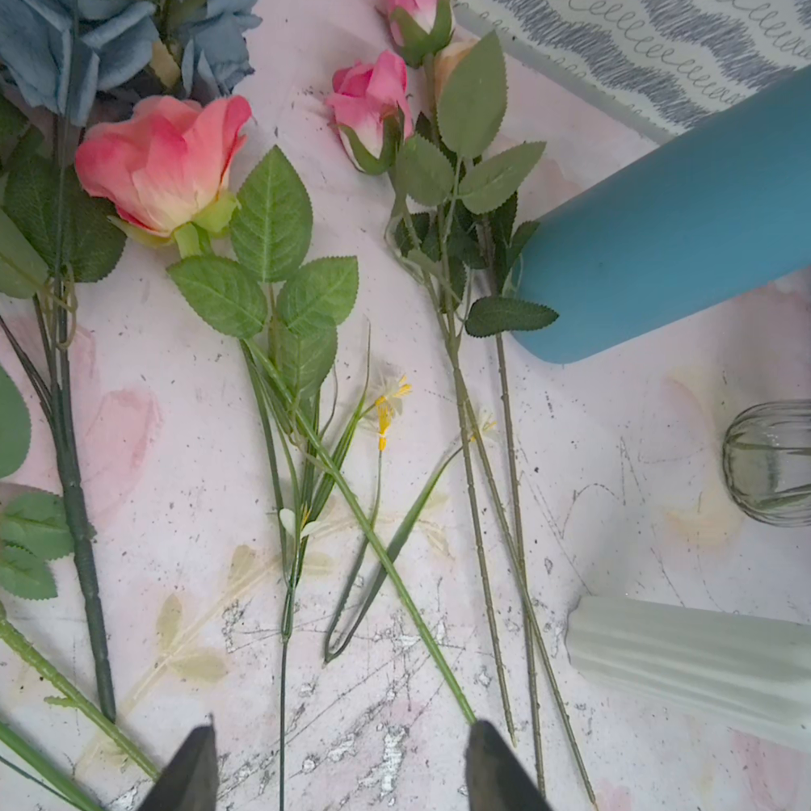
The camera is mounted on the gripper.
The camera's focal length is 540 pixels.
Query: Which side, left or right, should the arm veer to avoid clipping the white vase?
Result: Left
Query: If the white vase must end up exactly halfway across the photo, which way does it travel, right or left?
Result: Left
